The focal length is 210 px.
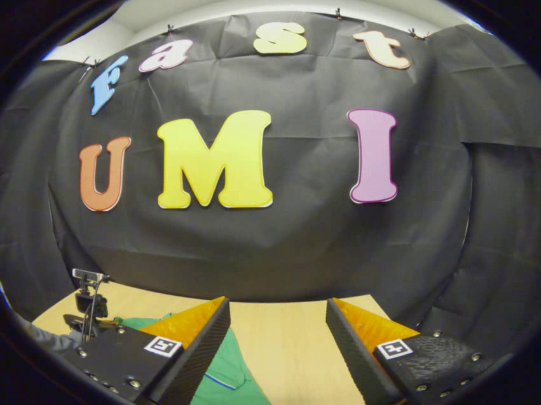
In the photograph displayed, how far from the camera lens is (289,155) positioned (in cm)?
54.9

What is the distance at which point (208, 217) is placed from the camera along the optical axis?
0.562 meters

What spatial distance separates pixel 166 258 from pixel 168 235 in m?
0.084

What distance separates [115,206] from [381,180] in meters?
0.871

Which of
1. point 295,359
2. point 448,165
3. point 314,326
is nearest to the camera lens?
point 295,359

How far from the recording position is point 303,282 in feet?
1.894

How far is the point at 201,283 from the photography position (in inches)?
22.84

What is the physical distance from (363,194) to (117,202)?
2.612 ft

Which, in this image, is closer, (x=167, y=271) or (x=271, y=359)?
(x=271, y=359)

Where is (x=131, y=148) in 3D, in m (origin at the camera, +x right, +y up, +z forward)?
(-0.481, 0.215, 0.564)

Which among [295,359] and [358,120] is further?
[358,120]

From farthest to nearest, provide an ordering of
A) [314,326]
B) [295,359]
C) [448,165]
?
[448,165] → [314,326] → [295,359]

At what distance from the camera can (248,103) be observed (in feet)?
1.829

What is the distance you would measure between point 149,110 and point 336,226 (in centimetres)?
76.0

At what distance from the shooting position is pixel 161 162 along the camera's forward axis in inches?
22.36

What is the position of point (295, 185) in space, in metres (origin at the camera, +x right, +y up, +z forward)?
(0.067, 0.052, 0.548)

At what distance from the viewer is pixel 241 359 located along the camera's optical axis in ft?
1.065

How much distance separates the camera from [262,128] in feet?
1.813

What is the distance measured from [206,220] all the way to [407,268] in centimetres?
67.7

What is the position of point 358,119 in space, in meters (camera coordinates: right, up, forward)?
(0.257, 0.283, 0.521)

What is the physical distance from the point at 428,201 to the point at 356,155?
31.4 centimetres

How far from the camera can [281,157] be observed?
55.1cm

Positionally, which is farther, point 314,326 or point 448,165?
point 448,165
